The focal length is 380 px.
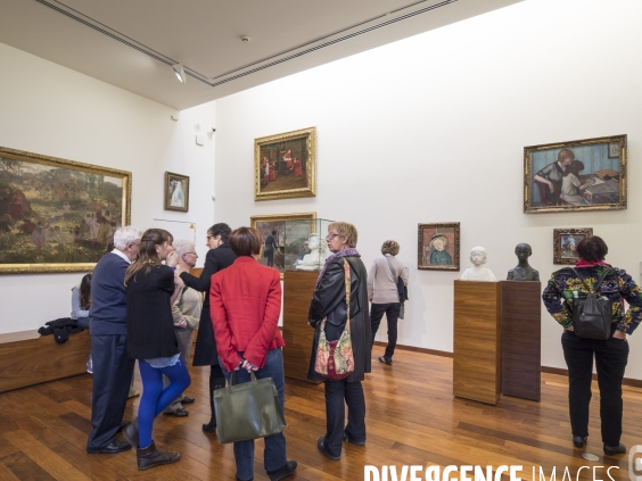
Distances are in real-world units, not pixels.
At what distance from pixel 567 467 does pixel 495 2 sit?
16.3 feet

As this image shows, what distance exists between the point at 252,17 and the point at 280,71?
1511mm

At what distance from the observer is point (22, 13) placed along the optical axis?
4798 mm

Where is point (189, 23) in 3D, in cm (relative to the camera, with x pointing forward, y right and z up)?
(494, -172, 284)

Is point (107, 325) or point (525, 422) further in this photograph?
point (525, 422)

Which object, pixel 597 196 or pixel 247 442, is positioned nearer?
pixel 247 442

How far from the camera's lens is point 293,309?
510 centimetres

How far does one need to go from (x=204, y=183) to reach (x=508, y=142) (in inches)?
258

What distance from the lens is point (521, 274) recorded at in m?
4.94

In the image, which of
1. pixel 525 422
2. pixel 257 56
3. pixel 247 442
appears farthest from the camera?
pixel 257 56

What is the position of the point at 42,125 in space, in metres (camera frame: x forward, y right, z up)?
(5.97, -4.41, 1.82)

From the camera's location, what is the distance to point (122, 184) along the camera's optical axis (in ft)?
23.1

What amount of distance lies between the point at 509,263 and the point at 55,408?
20.5 ft

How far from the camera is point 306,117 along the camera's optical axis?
8.14 meters

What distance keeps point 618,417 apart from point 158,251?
3946 millimetres

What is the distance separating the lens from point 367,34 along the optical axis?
17.2 feet

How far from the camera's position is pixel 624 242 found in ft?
16.8

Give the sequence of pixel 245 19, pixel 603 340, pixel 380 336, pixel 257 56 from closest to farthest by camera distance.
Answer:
pixel 603 340, pixel 245 19, pixel 257 56, pixel 380 336

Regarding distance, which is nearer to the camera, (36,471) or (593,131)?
(36,471)

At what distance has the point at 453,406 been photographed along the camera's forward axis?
422cm

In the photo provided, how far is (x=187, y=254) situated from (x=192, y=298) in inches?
27.5

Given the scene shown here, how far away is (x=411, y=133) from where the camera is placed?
685cm

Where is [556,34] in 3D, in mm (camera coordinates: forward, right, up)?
(5681, 3510, 3075)
